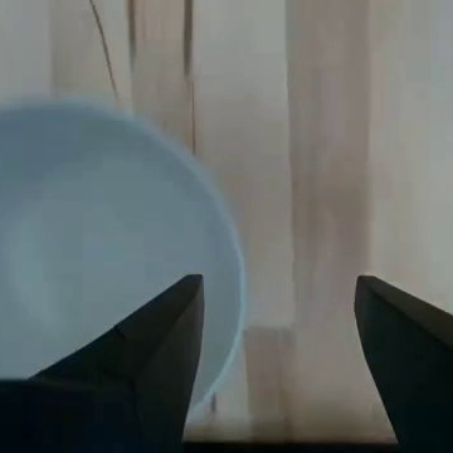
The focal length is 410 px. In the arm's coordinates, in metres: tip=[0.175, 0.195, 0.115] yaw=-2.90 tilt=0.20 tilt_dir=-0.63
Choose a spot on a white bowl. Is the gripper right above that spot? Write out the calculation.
White bowl: pixel (58, 212)
Going straight down, the gripper lands at: (291, 213)
Error right in the image: about -0.140 m
Error up in the image: about 0.000 m
Image right, in the arm's axes = (cos(yaw), sin(yaw)) = (cos(-2.90), sin(-2.90)) = (-0.971, -0.239)
Image up, in the arm's axes = (-sin(yaw), cos(yaw)) = (0.239, -0.971)
Move = error right * image right + error up * image up = -0.140 * (-0.971, -0.239) + 0.000 * (0.239, -0.971) = (0.136, 0.033) m
Goal = tip + move = (0.175, 0.195) + (0.136, 0.033) = (0.311, 0.228) m
Distance to move = sqrt(0.136^2 + 0.033^2) = 0.140 m
Lined up (within 0.02 m)? 0.140 >= 0.02, so no
